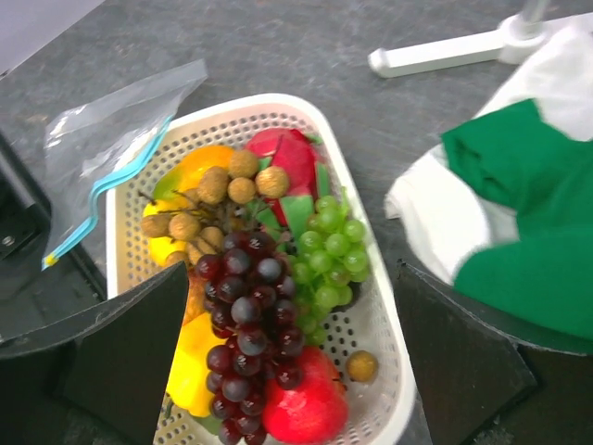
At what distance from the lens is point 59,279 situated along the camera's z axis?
1.459 ft

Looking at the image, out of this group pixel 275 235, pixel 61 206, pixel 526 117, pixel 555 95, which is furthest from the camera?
pixel 61 206

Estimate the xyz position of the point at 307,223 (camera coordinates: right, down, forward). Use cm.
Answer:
(1.1, 0.0, 32.6)

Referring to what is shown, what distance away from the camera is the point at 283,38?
1.772 feet

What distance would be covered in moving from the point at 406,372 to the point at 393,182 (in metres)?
0.224

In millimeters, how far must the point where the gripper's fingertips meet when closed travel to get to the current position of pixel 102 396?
81

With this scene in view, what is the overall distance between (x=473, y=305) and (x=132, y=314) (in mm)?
93

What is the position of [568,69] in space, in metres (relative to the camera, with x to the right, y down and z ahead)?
(0.317, -0.177, 0.415)

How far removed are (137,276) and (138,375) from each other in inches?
11.28

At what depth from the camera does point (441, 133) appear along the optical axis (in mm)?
413

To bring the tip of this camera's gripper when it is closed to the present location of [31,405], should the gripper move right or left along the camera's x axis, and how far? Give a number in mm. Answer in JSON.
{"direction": "left", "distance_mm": 43}

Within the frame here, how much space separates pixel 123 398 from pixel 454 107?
0.468 m

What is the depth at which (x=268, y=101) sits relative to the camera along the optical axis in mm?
386

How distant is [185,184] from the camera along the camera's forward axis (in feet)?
1.292

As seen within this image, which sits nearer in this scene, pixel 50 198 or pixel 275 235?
pixel 275 235

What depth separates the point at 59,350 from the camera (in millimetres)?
69

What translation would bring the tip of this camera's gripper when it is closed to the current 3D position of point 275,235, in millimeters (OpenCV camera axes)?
(-16, -9, 199)

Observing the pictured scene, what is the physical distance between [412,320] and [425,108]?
0.393m

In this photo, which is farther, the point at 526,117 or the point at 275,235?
the point at 526,117

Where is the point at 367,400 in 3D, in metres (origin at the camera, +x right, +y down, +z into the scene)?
(0.065, 0.158, 0.321)

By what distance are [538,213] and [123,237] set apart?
395mm

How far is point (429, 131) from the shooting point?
1.442ft

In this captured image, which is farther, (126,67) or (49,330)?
(126,67)

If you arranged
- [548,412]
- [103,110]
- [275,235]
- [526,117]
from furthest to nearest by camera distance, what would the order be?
[103,110] > [526,117] > [275,235] > [548,412]

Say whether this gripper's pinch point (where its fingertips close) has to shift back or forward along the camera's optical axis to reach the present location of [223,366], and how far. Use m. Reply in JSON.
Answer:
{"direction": "forward", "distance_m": 0.110}

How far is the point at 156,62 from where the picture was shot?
56.7 centimetres

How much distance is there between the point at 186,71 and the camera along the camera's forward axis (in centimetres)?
54.7
